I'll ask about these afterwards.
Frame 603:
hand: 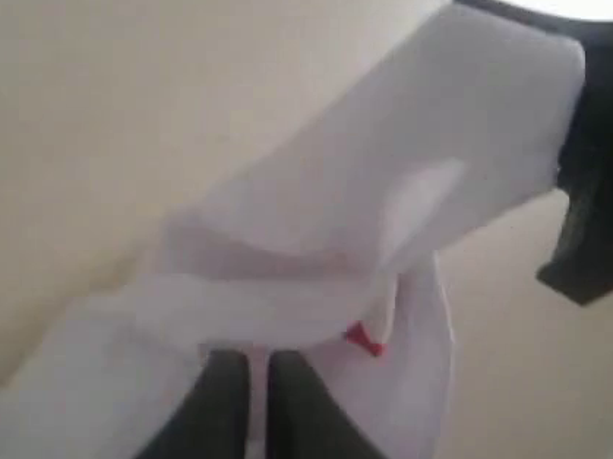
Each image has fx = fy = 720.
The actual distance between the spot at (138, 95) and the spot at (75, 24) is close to 2.9 inches.
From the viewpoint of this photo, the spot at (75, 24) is 21.6 inches away.
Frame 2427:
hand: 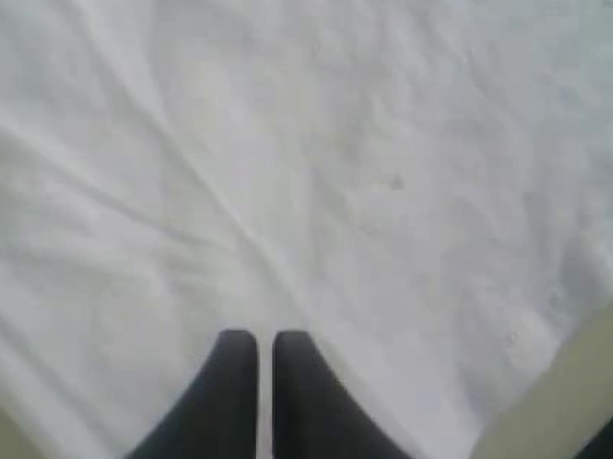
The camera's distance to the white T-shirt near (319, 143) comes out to 10.2 inches.
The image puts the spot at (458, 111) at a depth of 11.1 inches.
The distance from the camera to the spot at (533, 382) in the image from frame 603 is 25.0 inches.
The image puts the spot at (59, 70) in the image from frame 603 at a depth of 20.5 inches.
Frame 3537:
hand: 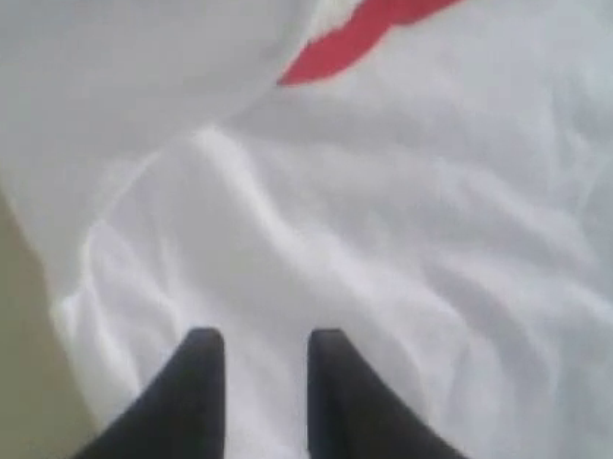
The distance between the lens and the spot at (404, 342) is 8.8 inches.
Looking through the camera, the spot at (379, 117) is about 8.4 inches away.
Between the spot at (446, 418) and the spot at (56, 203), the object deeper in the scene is the spot at (446, 418).
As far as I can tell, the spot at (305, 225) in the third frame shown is 8.1 inches from the camera.
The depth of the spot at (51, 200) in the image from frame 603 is 18.5 inches.
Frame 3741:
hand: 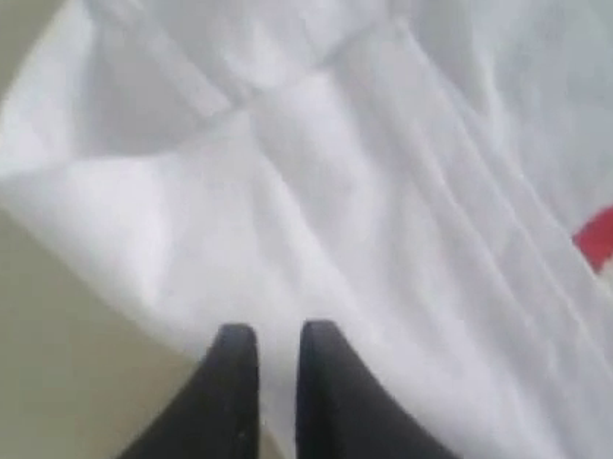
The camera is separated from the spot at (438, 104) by 7.9 inches.
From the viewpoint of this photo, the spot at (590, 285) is 7.9 inches away.
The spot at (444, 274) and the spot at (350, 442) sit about 4.4 inches from each other.
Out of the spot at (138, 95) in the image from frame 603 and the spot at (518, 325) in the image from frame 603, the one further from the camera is the spot at (518, 325) in the image from frame 603.
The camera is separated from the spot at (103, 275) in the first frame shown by 18.3 inches.
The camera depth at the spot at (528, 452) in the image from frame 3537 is 9.8 inches.
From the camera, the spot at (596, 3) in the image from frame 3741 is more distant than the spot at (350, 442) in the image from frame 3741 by 4.9 inches.
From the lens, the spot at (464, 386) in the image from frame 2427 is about 11.1 inches away.
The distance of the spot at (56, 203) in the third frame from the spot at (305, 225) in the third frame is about 2.7 inches.
